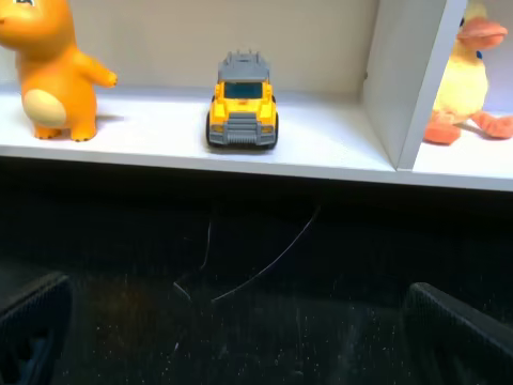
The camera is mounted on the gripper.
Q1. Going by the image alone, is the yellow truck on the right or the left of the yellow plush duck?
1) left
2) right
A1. 1

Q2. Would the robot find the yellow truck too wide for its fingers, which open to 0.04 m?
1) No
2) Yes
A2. 2

